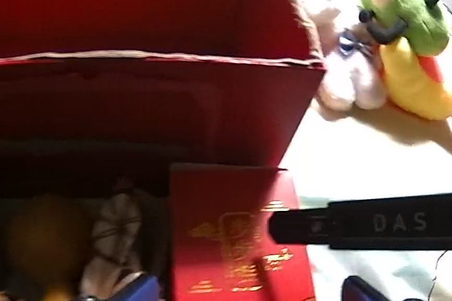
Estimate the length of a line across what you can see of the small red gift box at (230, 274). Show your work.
True size ≈ 8.3 cm
Opposite edges: (171, 278), (310, 269)
Size in the image = √((310 - 171)² + (278 - 269)²) = 139 px
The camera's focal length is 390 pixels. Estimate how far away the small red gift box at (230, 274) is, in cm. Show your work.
Depth = focal length × true size / size in the image = 390 × 8.3 / 139 = 23.3 cm
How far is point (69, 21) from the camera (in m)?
0.32
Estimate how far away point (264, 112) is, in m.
0.22
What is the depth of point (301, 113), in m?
0.23
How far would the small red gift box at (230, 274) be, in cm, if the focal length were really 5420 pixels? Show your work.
Depth = focal length × true size / size in the image = 5420 × 8.3 / 139 = 323.6 cm
